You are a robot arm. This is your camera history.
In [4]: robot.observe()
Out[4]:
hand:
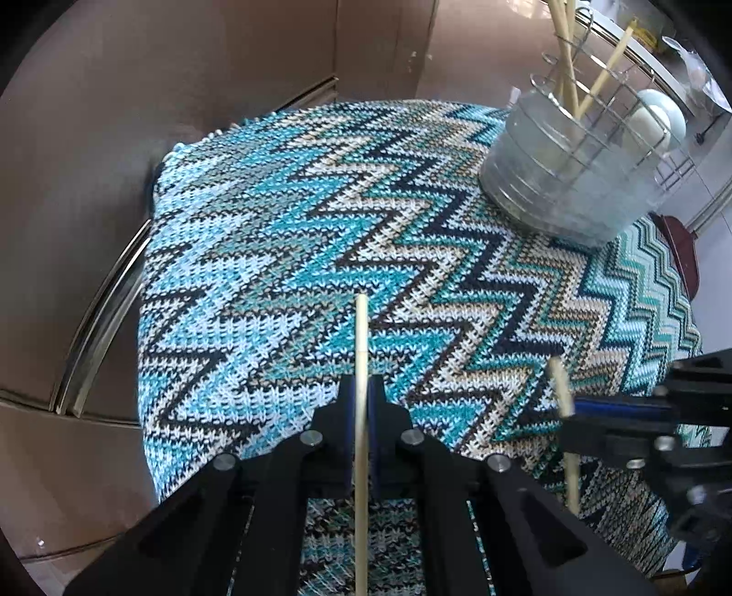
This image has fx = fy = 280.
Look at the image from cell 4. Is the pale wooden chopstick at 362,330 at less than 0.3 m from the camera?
Yes
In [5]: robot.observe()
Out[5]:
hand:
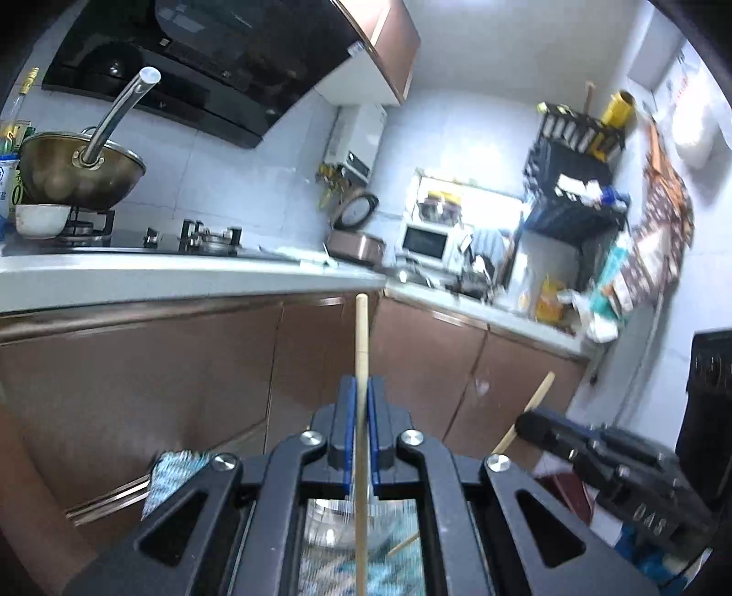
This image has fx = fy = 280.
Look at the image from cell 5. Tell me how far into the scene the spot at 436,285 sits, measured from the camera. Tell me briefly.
Roughly 1.205 m from the viewpoint.
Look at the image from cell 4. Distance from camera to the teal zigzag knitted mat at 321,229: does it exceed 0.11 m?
Yes
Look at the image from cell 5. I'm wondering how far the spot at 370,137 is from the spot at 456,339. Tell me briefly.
Best guess: 1.240 m.
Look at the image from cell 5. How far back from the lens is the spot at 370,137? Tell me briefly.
The camera is 1.437 m from the spot at 370,137.
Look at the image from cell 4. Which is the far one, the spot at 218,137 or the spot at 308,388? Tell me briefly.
It would be the spot at 218,137.
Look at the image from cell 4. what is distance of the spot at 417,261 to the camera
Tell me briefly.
0.153 m from the camera.
